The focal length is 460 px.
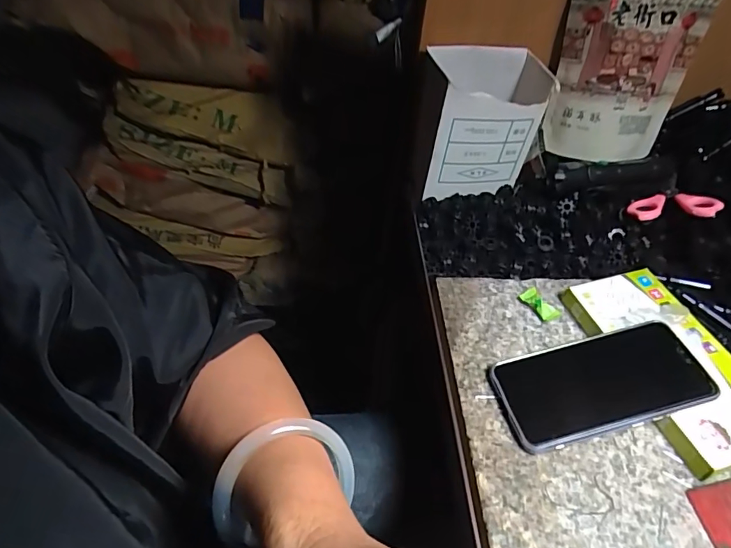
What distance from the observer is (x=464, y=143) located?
0.51 meters

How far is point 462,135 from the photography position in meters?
0.50

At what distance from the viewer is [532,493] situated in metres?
0.32

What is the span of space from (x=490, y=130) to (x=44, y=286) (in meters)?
0.44

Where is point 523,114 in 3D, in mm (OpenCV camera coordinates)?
(167, -169, 489)

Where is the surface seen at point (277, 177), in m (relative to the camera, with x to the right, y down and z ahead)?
(-0.213, -0.236, 1.126)

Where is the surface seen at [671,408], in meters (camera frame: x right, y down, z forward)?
(0.228, 0.100, 0.344)

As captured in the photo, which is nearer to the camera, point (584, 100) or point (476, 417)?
point (476, 417)

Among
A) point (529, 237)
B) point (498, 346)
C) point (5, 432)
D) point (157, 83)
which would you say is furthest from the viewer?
point (157, 83)

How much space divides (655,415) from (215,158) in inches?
41.19

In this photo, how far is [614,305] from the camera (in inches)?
16.80

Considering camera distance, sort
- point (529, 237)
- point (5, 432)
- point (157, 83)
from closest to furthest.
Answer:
point (5, 432), point (529, 237), point (157, 83)

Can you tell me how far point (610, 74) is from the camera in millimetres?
496

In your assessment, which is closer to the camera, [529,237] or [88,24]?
[529,237]

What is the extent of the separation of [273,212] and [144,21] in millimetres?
520

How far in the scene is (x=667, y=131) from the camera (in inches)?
23.26

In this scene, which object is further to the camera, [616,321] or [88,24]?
[88,24]

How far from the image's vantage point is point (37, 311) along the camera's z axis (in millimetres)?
179

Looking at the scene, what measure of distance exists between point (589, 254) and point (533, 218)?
2.76 inches

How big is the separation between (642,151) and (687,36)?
0.402 feet

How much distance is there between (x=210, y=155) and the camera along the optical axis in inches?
44.07

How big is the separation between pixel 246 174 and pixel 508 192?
758 mm

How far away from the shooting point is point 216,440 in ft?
0.79
